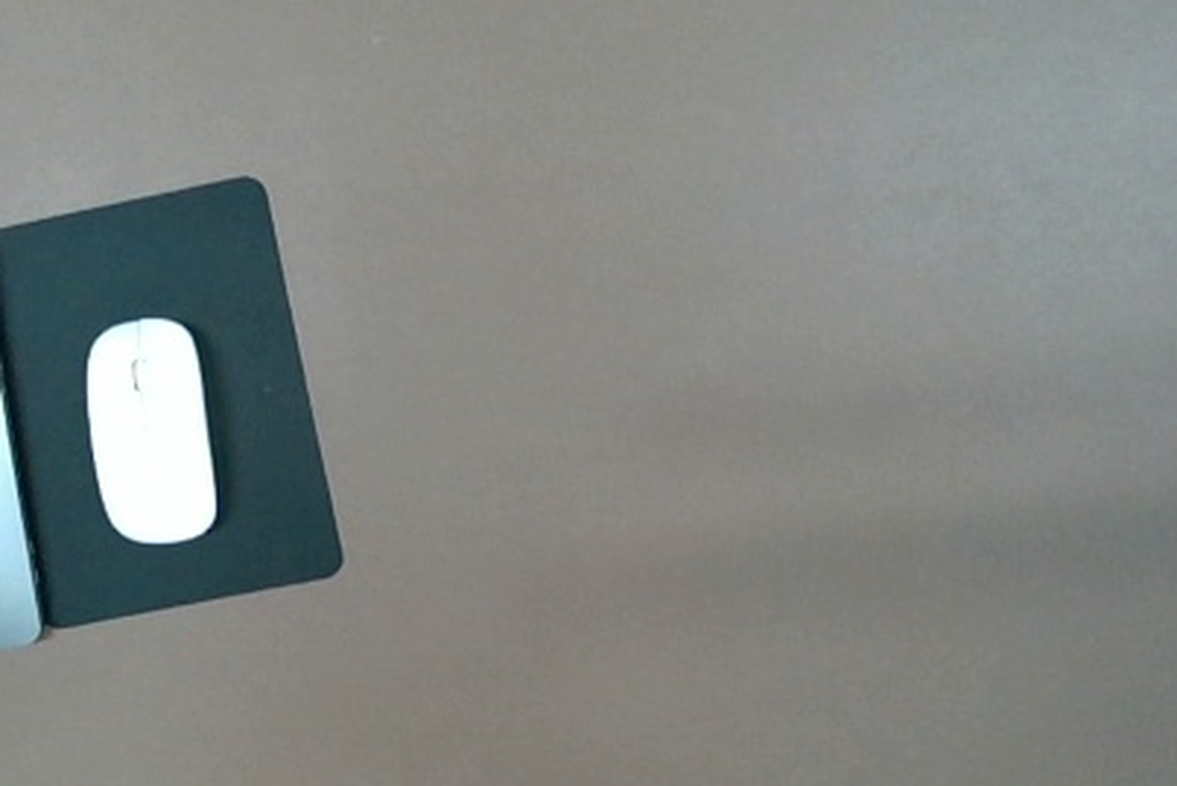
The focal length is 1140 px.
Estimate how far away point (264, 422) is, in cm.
58.0
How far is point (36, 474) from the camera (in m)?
0.58
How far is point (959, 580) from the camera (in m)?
0.58
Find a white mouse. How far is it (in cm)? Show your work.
Pixel: (150, 439)
Endpoints: (135, 319), (163, 543)
Size in the image = sqrt((163 - 135)**2 + (543 - 319)**2) = 226 px
Actual size ~ 11.4 cm
Depth = focal length * actual size / size in the image = 1140 * 11.4 / 226 = 57.5 cm
